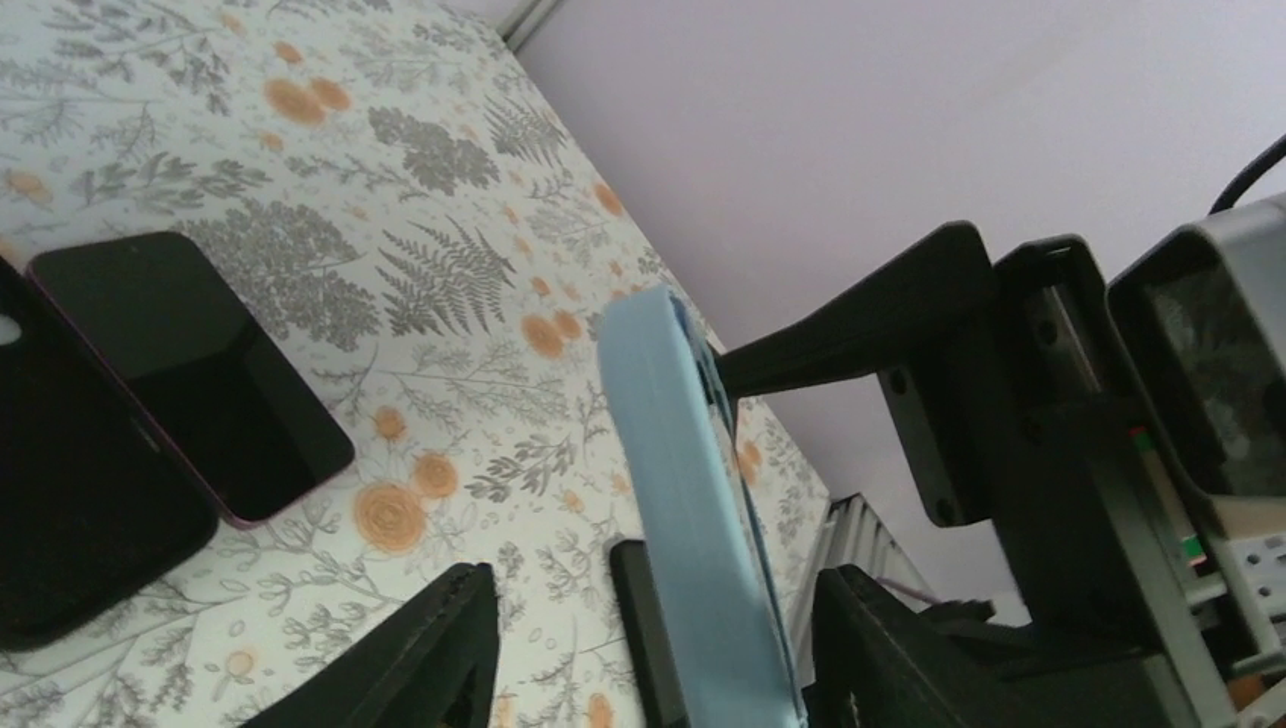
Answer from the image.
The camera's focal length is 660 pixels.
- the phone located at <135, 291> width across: 6.9 cm
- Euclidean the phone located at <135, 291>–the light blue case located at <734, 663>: 33.1 cm
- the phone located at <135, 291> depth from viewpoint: 29.4 cm
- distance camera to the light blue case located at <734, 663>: 7.9 cm
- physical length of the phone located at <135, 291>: 14.5 cm
